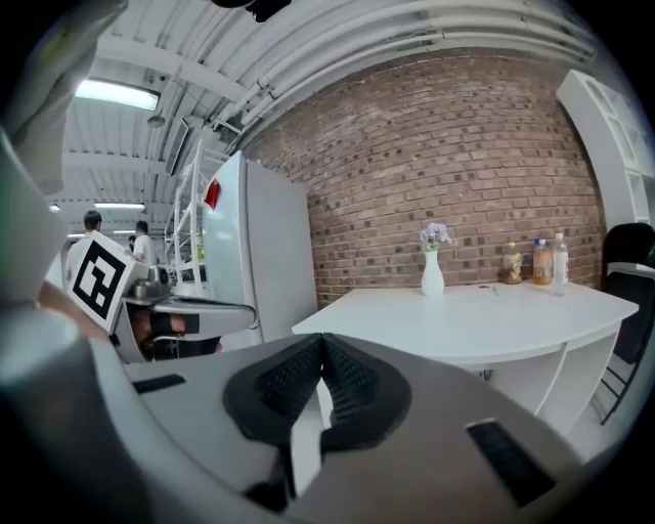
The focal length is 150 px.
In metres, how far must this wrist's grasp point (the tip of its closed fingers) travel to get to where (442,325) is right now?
0.465

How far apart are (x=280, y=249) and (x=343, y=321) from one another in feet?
1.675

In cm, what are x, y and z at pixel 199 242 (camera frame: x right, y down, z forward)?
(-89.9, -11.6, 92.3)

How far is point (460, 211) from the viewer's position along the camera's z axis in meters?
0.645

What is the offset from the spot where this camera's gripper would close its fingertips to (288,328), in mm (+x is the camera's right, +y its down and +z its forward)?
(-200, 337, 703)

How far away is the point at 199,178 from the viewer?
0.912m

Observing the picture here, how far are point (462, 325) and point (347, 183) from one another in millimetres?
972

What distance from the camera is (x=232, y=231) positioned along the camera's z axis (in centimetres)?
63.2

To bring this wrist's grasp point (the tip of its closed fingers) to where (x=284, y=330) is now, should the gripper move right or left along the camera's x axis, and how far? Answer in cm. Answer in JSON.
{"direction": "left", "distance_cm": 21.5}

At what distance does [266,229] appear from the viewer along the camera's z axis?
29.31 inches

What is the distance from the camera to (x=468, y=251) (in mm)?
639

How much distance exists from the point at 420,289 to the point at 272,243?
82.1cm

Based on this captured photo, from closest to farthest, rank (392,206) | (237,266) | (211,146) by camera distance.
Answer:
(237,266)
(392,206)
(211,146)

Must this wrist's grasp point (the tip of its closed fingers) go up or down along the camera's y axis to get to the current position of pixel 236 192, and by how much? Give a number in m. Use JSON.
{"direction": "up", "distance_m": 0.346}

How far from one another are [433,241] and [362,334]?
0.489 metres

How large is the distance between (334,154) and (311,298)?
104.9cm

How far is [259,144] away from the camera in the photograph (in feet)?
4.842

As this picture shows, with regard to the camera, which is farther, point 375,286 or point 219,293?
point 375,286

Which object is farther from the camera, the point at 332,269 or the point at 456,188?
the point at 332,269

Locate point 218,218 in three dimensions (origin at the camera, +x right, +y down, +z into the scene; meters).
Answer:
(-0.562, -0.210, 0.710)

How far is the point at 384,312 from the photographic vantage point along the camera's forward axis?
54.8 cm

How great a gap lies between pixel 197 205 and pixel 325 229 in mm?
958

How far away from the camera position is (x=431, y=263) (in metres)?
0.612

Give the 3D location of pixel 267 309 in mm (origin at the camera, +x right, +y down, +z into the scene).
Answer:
(-279, 249, 705)

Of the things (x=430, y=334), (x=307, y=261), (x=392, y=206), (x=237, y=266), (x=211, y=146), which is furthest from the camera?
(x=211, y=146)

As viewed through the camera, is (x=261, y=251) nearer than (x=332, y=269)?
Yes

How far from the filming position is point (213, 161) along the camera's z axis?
1003mm
